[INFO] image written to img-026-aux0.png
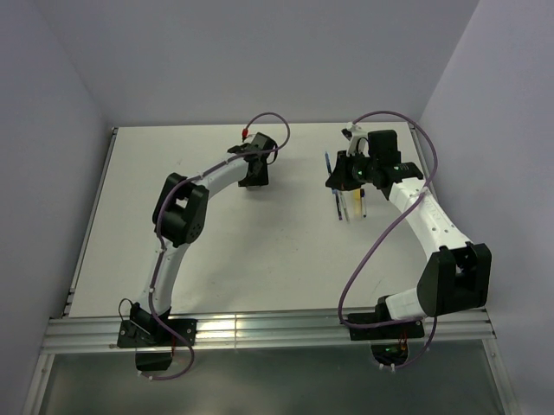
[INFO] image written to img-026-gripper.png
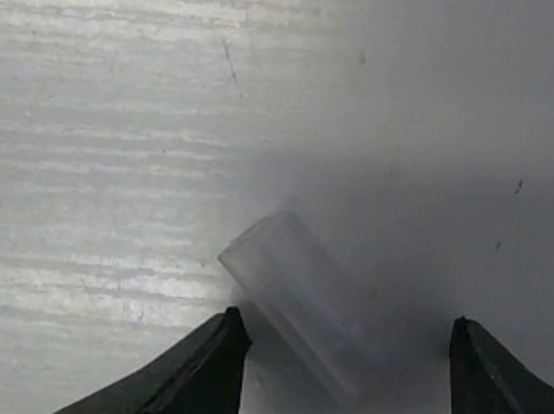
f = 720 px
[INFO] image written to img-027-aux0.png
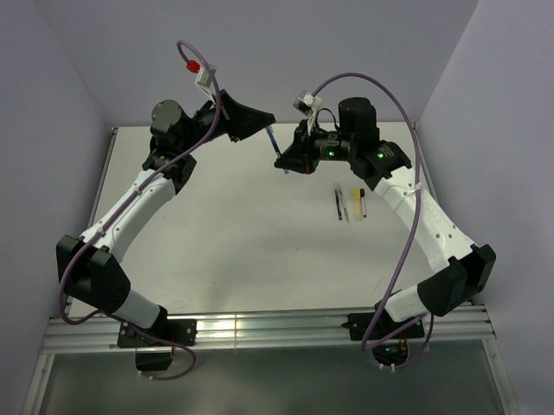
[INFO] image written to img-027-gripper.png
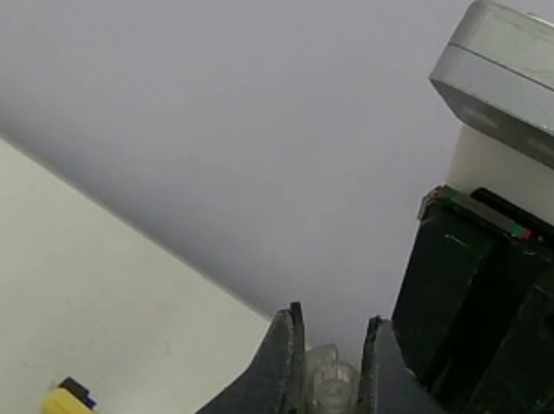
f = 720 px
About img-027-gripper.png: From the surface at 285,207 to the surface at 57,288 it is twenty-five centimetres.
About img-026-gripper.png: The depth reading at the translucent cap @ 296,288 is fifteen centimetres.
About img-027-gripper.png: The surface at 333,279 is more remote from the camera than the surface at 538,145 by sixty-six centimetres.
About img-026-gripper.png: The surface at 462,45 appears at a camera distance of thirteen centimetres.
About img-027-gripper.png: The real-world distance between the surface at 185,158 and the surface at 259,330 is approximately twenty-one centimetres.
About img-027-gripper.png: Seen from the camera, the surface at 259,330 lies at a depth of eighty centimetres.
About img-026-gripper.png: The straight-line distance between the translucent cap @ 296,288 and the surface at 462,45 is six centimetres.
